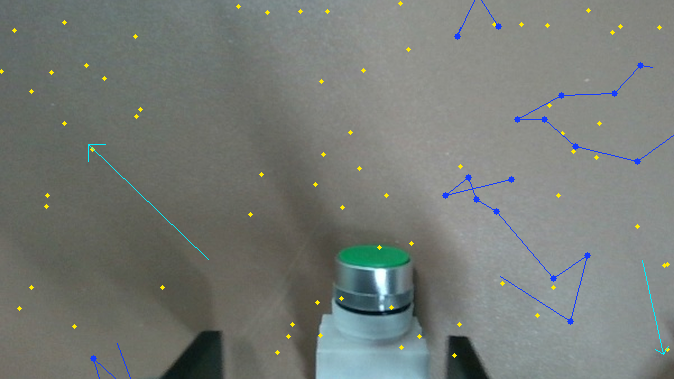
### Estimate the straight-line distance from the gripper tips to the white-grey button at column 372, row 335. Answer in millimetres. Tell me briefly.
Looks like 42mm.

